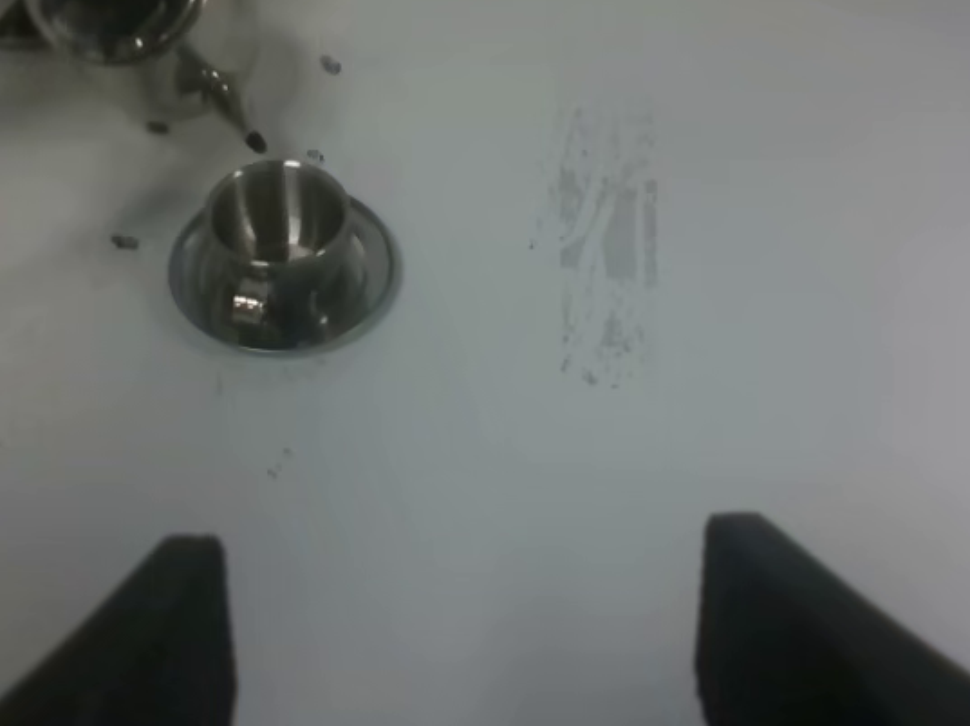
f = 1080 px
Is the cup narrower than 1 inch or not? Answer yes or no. no
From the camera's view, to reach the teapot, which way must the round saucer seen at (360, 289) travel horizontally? left
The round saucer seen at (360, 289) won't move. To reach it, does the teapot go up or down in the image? down
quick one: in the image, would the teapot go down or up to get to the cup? down
